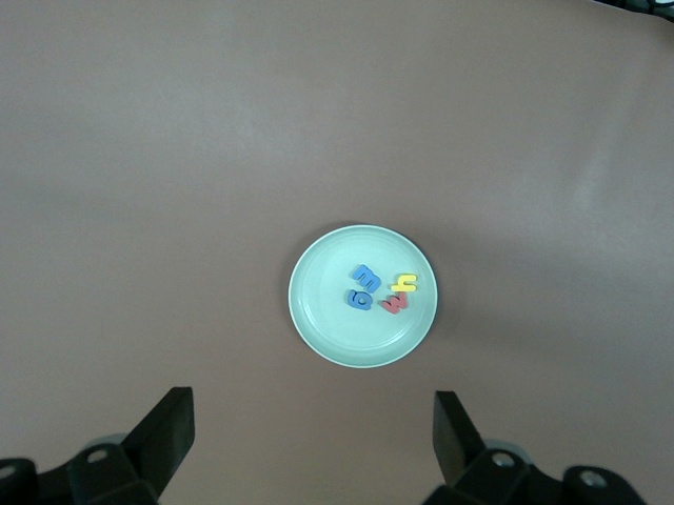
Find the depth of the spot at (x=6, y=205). 22.0 in
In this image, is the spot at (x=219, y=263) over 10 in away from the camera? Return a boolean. True
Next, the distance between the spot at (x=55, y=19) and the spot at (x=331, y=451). 27.6 in
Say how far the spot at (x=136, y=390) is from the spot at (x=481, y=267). 21.1 in
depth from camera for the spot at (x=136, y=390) 23.9 in
